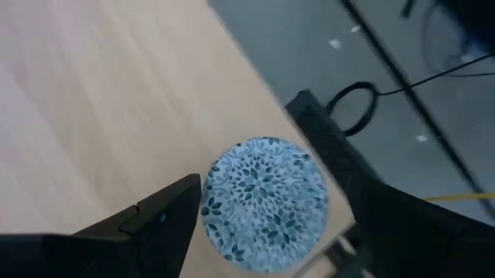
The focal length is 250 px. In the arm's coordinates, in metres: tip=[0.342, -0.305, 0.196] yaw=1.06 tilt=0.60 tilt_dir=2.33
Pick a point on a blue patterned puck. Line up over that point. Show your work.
Blue patterned puck: pixel (265, 202)
Going straight down, the gripper lands at: (273, 183)
Gap right in the picture ≈ -0.005 m
Gap up in the picture ≈ -0.007 m
Picture right, in the arm's axes = (cos(yaw), sin(yaw)) = (cos(1.06), sin(1.06)) = (0.489, 0.872)
Picture up, in the arm's axes = (-sin(yaw), cos(yaw)) = (-0.872, 0.489)
Move = gap right × picture right + gap up × picture up = -0.005 × (0.489, 0.872) + (-0.007) × (-0.872, 0.489) = (0.004, -0.008) m
Goal = tip + move = (0.342, -0.305) + (0.004, -0.008) = (0.346, -0.313) m
Length of the move = √(0.004² + (-0.008)²) = 0.009 m
Lined up to begin with (within 0.02 m)? 0.009 < 0.02, so yes
